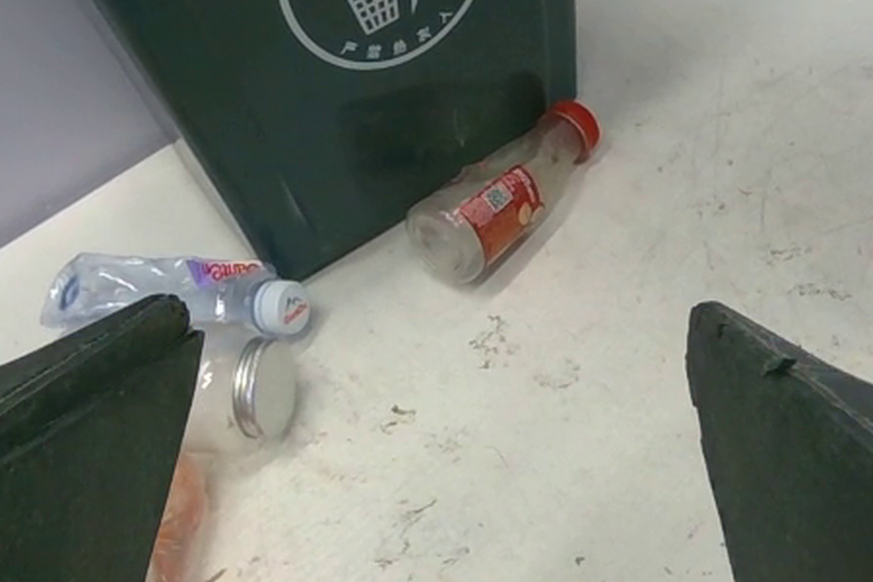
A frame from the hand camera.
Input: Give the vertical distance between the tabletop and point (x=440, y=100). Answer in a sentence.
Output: Its height is 3.3 inches.
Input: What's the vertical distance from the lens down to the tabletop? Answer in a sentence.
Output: It's 15.7 inches up.
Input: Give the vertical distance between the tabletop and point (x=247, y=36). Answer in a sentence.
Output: It's 7.4 inches up.
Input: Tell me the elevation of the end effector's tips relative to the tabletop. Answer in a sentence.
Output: The tips are 11.1 inches up.
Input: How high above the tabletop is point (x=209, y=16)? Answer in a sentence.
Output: Its height is 8.1 inches.
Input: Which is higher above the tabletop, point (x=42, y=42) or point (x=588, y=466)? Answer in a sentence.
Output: Point (x=42, y=42) is higher.
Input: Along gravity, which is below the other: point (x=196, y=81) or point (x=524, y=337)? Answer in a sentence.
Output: It's point (x=524, y=337).
